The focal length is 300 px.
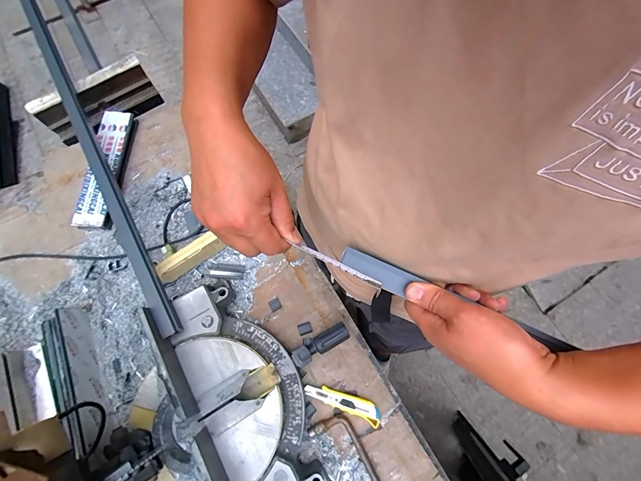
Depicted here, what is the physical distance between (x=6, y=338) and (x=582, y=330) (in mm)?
2040

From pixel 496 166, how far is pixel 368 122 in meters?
0.108

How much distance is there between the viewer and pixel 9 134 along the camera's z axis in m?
1.728

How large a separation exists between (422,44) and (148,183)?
0.803 meters

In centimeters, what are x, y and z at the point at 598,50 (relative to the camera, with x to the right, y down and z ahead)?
(13.0, -8.9, 14.0)

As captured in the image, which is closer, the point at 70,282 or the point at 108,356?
the point at 108,356

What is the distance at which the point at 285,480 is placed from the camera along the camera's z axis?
1.782 feet

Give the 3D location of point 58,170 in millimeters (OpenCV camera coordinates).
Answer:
(-696, -184, 795)

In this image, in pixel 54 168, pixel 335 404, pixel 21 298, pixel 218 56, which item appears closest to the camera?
pixel 218 56

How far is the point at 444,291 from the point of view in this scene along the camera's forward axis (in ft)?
0.995

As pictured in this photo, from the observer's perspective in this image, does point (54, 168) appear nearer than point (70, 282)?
No

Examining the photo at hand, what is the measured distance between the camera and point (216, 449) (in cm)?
55.9

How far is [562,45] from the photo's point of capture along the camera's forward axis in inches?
5.89

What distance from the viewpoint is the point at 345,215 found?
1.072 feet

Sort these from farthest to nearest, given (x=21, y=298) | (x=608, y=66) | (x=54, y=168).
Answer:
(x=54, y=168)
(x=21, y=298)
(x=608, y=66)

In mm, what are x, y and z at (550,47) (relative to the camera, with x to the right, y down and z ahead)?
(118, -99, 153)

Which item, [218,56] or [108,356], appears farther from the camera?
[108,356]

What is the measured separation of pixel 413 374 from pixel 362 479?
76.8 centimetres

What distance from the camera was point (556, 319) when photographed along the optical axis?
53.56 inches

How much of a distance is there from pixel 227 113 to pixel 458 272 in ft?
0.894

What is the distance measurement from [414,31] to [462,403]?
145.1cm

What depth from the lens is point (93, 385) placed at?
62.7cm

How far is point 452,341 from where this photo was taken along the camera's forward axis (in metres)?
0.282
